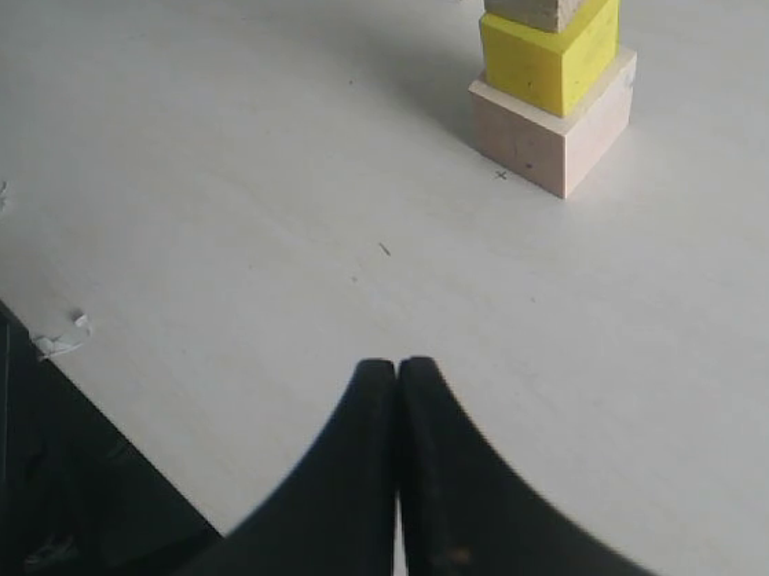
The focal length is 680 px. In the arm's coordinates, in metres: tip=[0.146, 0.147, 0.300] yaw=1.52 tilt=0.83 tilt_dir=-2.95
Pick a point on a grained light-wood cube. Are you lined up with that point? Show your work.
Grained light-wood cube: pixel (548, 150)
Where the gripper would land, going straight down: (516, 509)
Offset right in the image ≈ 0.040 m
Offset up in the image ≈ 0.221 m
Image right, in the arm's axes = (cos(yaw), sin(yaw)) = (cos(1.52), sin(1.52)) = (0.051, 0.999)
Image up, in the arm's axes = (-sin(yaw), cos(yaw)) = (-0.999, 0.051)
Move = offset right × image right + offset up × image up = 0.040 × (0.051, 0.999) + 0.221 × (-0.999, 0.051) = (-0.219, 0.051) m
Target = tip + move = (0.146, 0.147) + (-0.219, 0.051) = (-0.073, 0.198) m
Length of the move = √((-0.219)² + 0.051²) = 0.225 m
Lined up (within 0.02 m)? 0.225 ≥ 0.02, so no
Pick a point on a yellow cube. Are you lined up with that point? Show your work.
Yellow cube: pixel (548, 69)
Where the gripper would land, going straight down: (516, 509)
Offset right in the image ≈ 0.043 m
Offset up in the image ≈ 0.238 m
Image right, in the arm's axes = (cos(yaw), sin(yaw)) = (cos(1.52), sin(1.52)) = (0.051, 0.999)
Image up, in the arm's axes = (-sin(yaw), cos(yaw)) = (-0.999, 0.051)
Move = offset right × image right + offset up × image up = 0.043 × (0.051, 0.999) + 0.238 × (-0.999, 0.051) = (-0.236, 0.055) m
Target = tip + move = (0.146, 0.147) + (-0.236, 0.055) = (-0.090, 0.202) m
Length of the move = √((-0.236)² + 0.055²) = 0.242 m
Lined up (within 0.02 m)? 0.242 ≥ 0.02, so no
